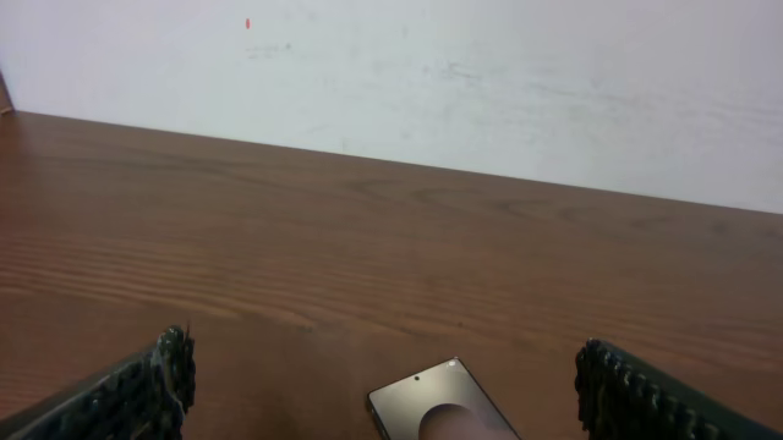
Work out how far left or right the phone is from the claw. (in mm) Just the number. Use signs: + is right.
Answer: 26
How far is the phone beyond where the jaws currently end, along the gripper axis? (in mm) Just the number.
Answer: 108
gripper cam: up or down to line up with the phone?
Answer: down
